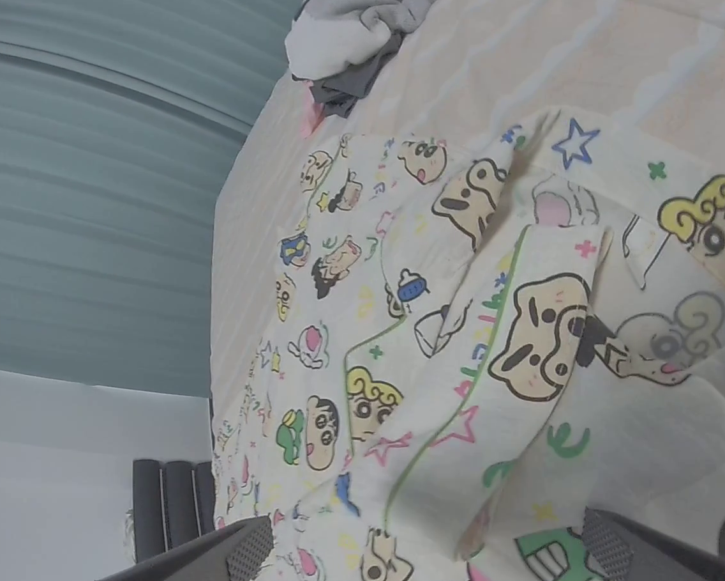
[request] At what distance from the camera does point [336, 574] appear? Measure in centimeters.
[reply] Maybe 16.2 centimetres.
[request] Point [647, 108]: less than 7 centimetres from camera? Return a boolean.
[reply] False
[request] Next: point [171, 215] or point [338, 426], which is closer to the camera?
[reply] Point [338, 426] is closer to the camera.
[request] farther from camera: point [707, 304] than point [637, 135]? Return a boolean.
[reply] False
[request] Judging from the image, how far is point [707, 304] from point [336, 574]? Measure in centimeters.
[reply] They're about 24.0 centimetres apart.
